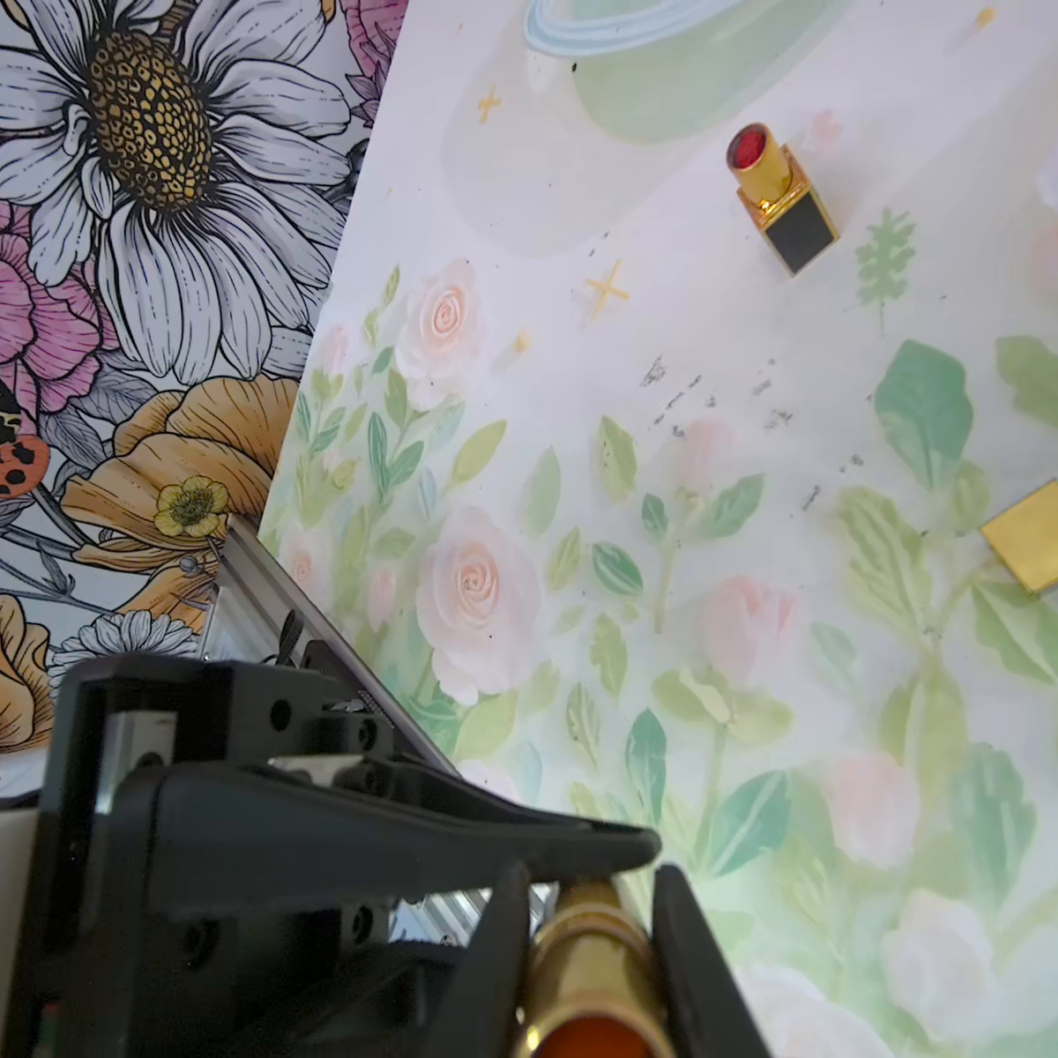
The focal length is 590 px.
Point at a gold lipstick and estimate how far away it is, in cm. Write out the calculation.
Location: (783, 204)
Edge pixels: (738, 132), (816, 256)
Size in pixels = √((816 - 738)² + (256 - 132)²) = 146 px
Physical size ≈ 5.9 cm
Distance from the camera = focal length × physical size / size in pixels = 590 × 5.9 / 146 = 23.8 cm
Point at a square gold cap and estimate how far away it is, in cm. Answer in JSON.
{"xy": [1047, 538], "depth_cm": 16.6}
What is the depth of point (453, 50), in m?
0.43
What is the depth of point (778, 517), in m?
0.25
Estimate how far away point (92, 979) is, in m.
0.09
